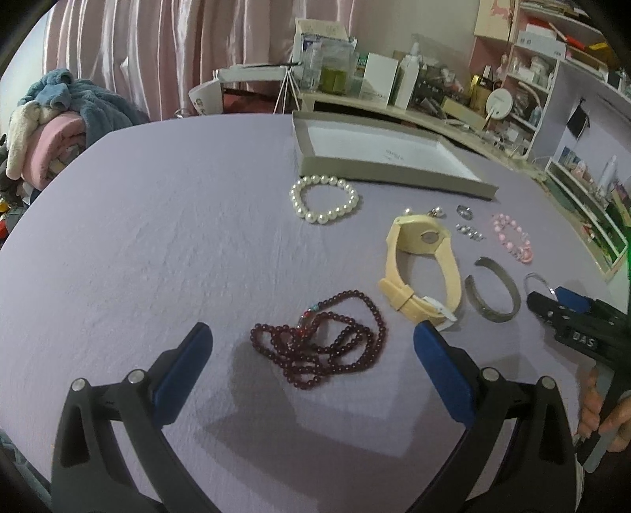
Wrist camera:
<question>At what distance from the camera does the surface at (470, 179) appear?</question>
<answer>0.265m.</answer>
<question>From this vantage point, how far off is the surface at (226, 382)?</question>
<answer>0.111m.</answer>
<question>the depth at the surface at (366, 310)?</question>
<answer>0.152m.</answer>
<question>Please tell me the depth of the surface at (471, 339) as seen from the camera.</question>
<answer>0.143m.</answer>
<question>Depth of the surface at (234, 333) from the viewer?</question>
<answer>0.130m.</answer>
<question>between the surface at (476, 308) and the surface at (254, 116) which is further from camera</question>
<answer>The surface at (254, 116).</answer>
